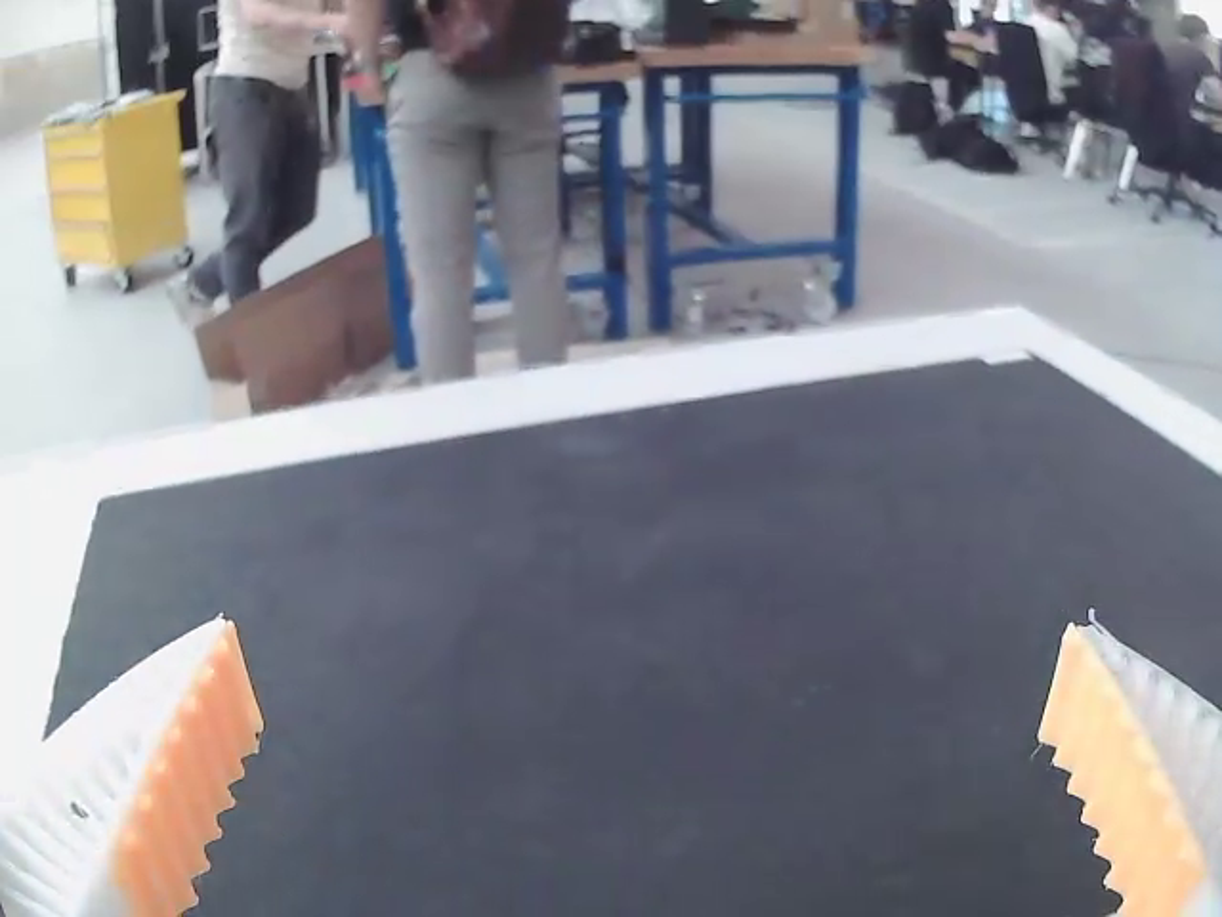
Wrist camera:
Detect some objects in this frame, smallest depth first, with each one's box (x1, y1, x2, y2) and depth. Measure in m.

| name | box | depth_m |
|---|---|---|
| black bag | [563, 21, 626, 65] | 2.922 |
| brown cardboard box | [197, 239, 393, 411] | 3.028 |
| blue metal workbench | [638, 36, 869, 332] | 3.213 |
| clear plastic bottle | [682, 287, 708, 338] | 3.454 |
| clear plastic bottle | [802, 266, 838, 325] | 3.524 |
| yellow drawer cabinet | [44, 92, 193, 292] | 4.379 |
| black office chair | [1109, 38, 1216, 225] | 5.257 |
| black office chair | [997, 23, 1069, 151] | 6.031 |
| black bag | [918, 115, 1020, 174] | 6.207 |
| black bag | [892, 82, 938, 136] | 6.935 |

